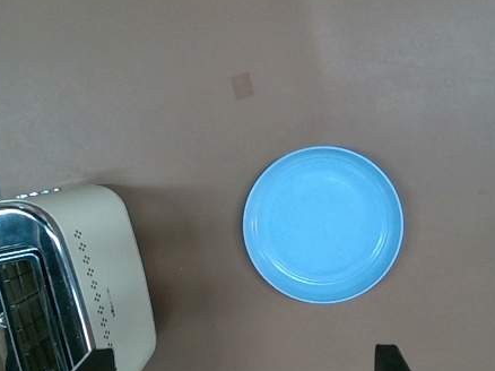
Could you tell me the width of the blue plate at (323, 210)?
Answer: approx. 198 mm
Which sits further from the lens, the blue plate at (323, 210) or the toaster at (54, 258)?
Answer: the blue plate
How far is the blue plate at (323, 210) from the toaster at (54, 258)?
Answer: approx. 309 mm
